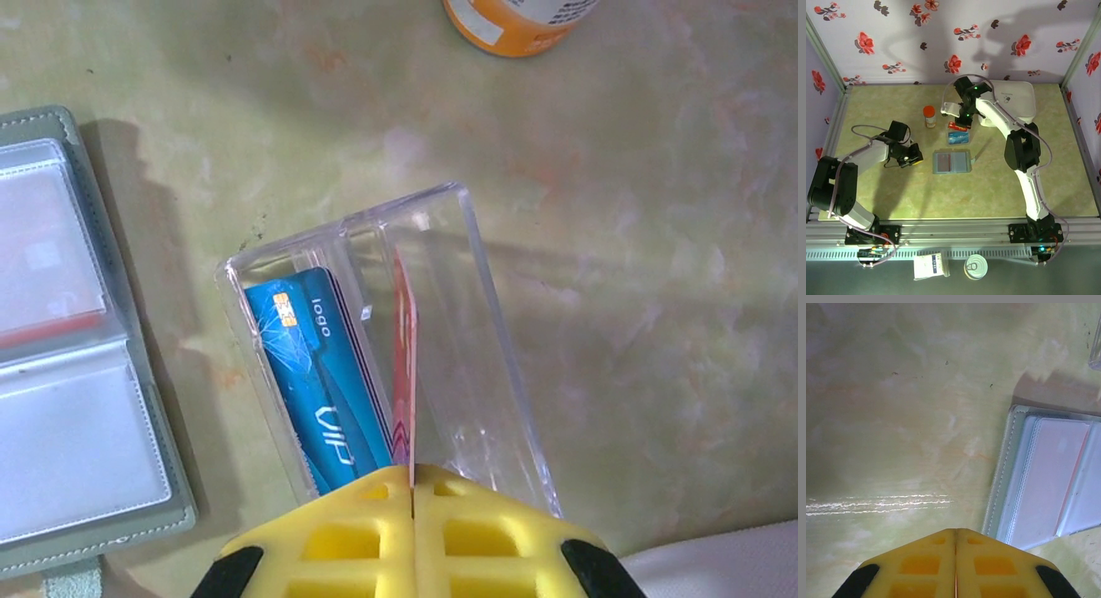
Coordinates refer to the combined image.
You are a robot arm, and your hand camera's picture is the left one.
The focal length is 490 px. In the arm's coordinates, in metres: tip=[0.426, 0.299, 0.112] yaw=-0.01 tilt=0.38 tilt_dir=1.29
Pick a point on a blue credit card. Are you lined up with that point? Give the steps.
Blue credit card: pixel (312, 386)
Where the gripper would land: (384, 378)
Gap right in the image ≈ -0.023 m
Gap up in the image ≈ 0.008 m
Image right, in the arm's axes = (cos(yaw), sin(yaw)) = (cos(-0.01), sin(-0.01)) = (1.000, -0.010)
Image up, in the arm's axes = (-sin(yaw), cos(yaw)) = (0.010, 1.000)
Move = gap right × image right + gap up × image up = -0.023 × (1.000, -0.010) + 0.008 × (0.010, 1.000) = (-0.023, 0.008) m
Goal = tip + move = (0.426, 0.299) + (-0.023, 0.008) = (0.403, 0.307) m
Length of the move = √((-0.023)² + 0.008²) = 0.024 m
Lined up (within 0.02 m)? 0.024 ≥ 0.02, so no
